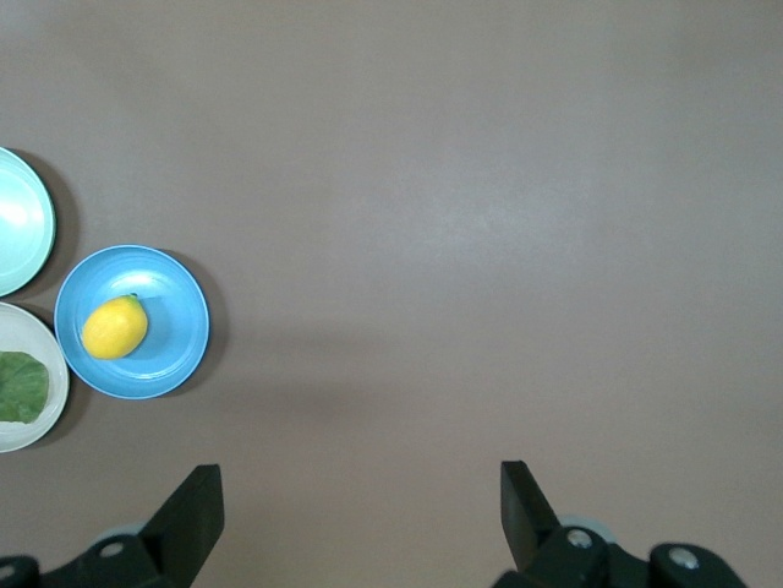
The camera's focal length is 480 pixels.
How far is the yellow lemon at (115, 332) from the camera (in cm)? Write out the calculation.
True span ≈ 6.8 cm
Opposite edges: (101, 303), (127, 354)
Span in pixels = √((127 − 101)² + (354 − 303)²) = 57 px
Depth = focal length × true span / span in pixels = 480 × 6.8 / 57 = 57.3 cm
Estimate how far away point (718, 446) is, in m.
0.631
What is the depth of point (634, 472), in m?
0.636
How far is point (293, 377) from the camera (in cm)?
63.2
